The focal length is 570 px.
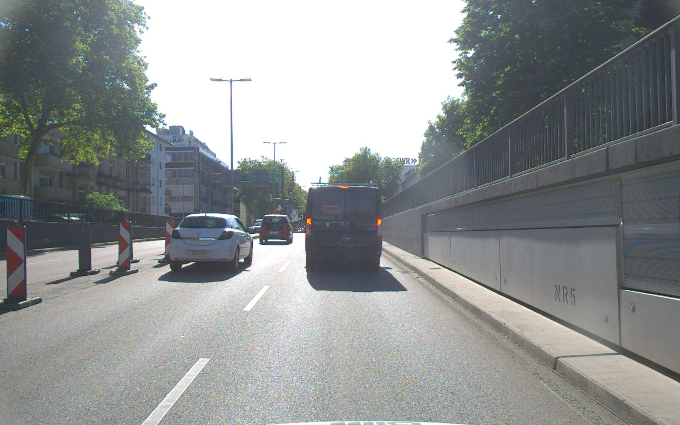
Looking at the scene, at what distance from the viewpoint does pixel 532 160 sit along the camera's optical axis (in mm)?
9049

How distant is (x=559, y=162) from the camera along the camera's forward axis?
7944 mm

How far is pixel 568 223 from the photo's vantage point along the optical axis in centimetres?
706

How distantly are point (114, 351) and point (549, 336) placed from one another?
4.82 meters

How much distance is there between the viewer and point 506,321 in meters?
7.55

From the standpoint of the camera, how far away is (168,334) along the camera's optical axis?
7.15 m

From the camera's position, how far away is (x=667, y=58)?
5.43m

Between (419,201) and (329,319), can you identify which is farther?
(419,201)

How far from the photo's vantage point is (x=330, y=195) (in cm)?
1444

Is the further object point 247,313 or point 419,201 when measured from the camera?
point 419,201

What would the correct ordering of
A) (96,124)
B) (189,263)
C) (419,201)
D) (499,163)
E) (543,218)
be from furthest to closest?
(96,124) > (419,201) > (189,263) > (499,163) > (543,218)

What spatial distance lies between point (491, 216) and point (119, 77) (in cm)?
3458

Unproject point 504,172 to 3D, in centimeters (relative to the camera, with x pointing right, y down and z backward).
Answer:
(292, -64, -1049)

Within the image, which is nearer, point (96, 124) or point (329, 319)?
point (329, 319)

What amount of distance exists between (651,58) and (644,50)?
0.15 metres

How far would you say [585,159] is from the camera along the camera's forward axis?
6.35 m

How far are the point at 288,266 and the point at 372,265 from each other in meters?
2.66

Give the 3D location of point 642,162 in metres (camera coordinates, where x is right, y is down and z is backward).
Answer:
(2.69, -0.40, -5.17)

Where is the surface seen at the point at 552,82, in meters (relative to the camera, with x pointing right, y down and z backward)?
(9.86, -5.75, -27.22)

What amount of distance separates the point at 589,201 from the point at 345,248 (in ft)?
27.8

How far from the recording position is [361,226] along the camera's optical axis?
14454mm

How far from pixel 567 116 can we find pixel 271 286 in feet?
22.1

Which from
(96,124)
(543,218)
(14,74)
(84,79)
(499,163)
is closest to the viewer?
(543,218)
